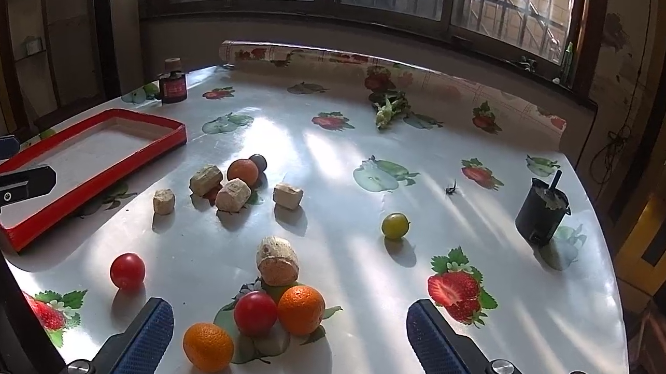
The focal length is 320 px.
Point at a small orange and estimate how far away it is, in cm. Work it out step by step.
Position in the image: (301, 306)
Edges: (293, 334), (307, 285)
Size in the image = √((307 − 293)² + (334 − 285)²) = 51 px
Actual size ≈ 3.6 cm
Distance from the camera = focal length × actual size / size in the image = 320 × 3.6 / 51 = 22.6 cm
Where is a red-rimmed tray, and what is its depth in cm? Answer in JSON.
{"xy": [91, 155], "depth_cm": 42.0}
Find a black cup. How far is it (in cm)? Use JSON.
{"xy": [543, 211], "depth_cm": 28.9}
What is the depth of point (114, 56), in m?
1.699
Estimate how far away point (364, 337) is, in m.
0.226
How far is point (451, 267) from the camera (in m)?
0.284
